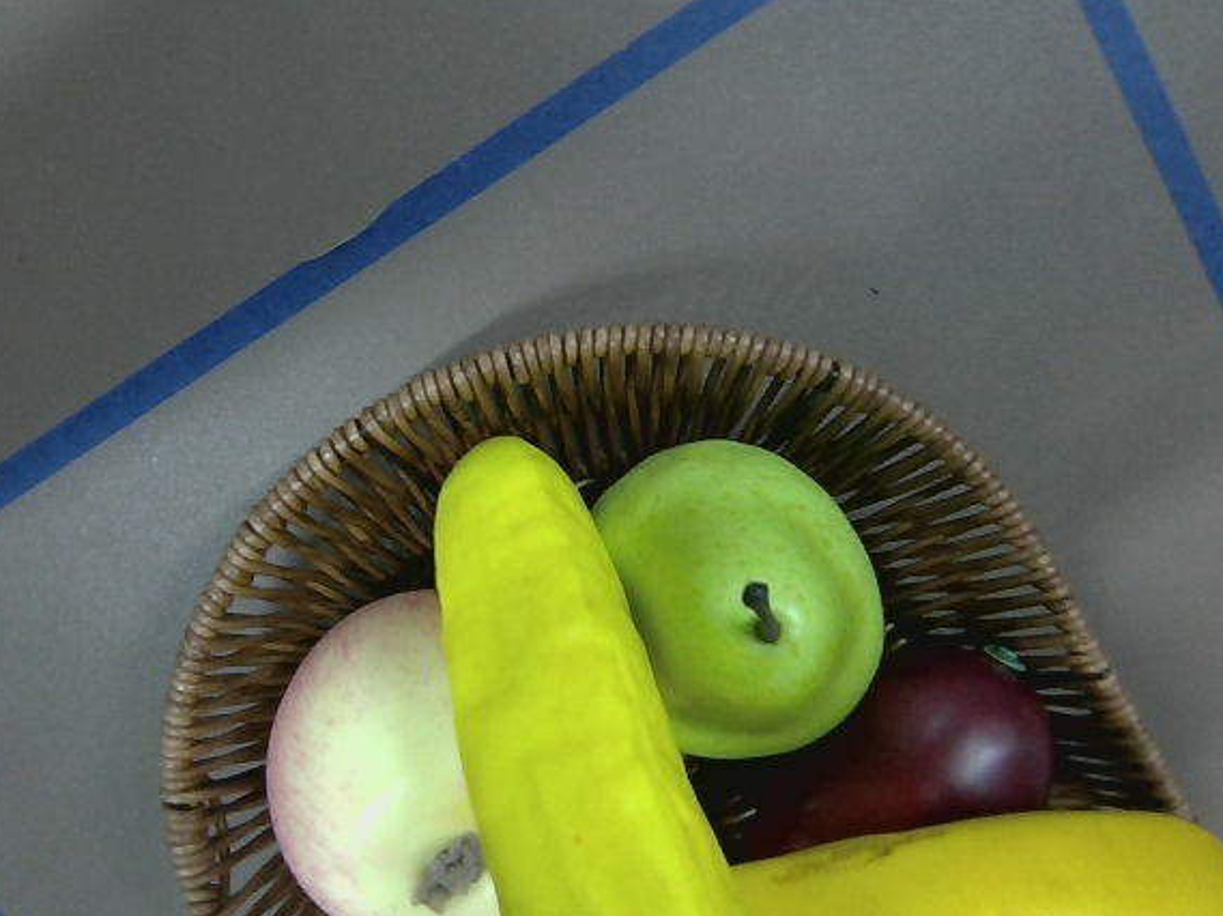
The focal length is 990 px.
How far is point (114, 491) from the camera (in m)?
0.27
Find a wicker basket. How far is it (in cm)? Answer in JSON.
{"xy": [336, 538], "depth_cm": 24.5}
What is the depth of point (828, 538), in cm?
21.4
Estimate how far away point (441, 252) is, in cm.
25.6
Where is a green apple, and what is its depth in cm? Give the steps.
Location: (749, 575)
Opposite edges: (696, 441), (807, 741)
Size in the image = √((807 − 696)² + (741 − 441)²) = 320 px
True size ≈ 7.0 cm
Depth = focal length × true size ÷ size in the image = 990 × 7.0 ÷ 320 = 21.7 cm
